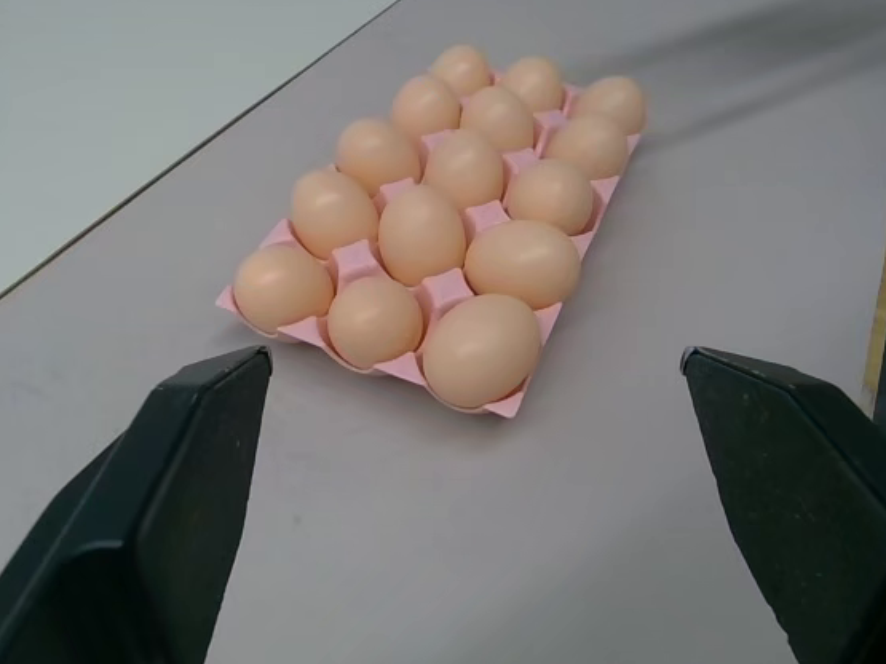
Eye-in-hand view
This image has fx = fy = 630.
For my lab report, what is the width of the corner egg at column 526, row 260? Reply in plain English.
For the corner egg at column 526, row 260, the width is 4.5 cm.
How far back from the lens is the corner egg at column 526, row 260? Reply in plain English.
In camera coordinates, the corner egg at column 526, row 260 has a depth of 24.8 cm.
